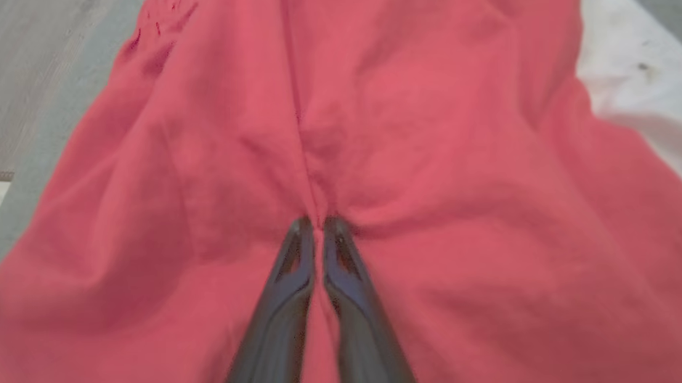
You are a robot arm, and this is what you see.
Guess how far the surface at 104,1 is from the lens. (in centimeters) Round it. Answer: 72
is the surface at 67,30 closer than 40 cm to the camera
(yes/no) Answer: No.
please estimate depth for the surface at 75,30
(in centimeters) Round it. Answer: 69
Distance of the surface at 55,11 from the lens? (in centimeters) Round it. Answer: 72
